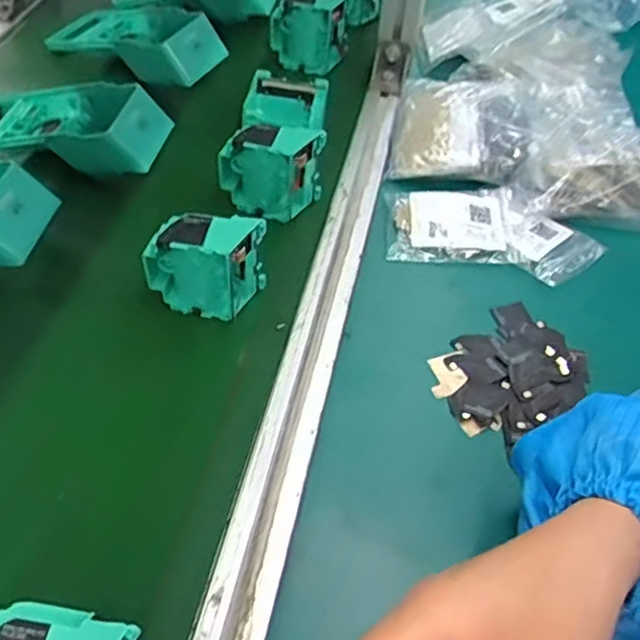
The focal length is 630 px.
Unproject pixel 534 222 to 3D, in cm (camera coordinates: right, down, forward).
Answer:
(18.8, -8.5, 55.1)

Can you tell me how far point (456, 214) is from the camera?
53.9 cm

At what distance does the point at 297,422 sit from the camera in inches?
16.74

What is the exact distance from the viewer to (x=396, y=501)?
1.326 ft

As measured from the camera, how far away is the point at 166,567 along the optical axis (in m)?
0.46

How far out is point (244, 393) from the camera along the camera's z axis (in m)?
0.47

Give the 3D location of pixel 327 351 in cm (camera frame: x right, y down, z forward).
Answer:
(0.5, 2.3, 46.3)

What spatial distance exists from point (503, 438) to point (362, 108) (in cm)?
39.0

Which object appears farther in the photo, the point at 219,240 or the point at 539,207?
the point at 539,207

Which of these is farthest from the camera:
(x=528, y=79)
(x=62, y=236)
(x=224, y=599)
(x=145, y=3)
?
(x=145, y=3)

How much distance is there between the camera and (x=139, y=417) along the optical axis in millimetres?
469

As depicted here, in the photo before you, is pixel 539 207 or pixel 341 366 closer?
pixel 341 366

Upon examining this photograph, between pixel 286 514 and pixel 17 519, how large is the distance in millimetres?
193

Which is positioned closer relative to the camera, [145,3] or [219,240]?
[219,240]

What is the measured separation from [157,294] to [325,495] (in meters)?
0.20

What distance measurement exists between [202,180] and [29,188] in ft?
0.46

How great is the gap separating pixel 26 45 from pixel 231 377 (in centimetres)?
56.7

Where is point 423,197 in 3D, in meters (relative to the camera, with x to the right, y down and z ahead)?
(0.091, -0.107, 0.549)

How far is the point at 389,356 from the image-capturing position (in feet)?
1.52

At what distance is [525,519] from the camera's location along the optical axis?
12.48 inches

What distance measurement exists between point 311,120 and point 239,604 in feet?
1.37

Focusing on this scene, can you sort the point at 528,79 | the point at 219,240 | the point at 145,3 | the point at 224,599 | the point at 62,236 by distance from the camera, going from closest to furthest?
1. the point at 224,599
2. the point at 219,240
3. the point at 62,236
4. the point at 528,79
5. the point at 145,3

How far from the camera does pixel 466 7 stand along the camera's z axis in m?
0.73
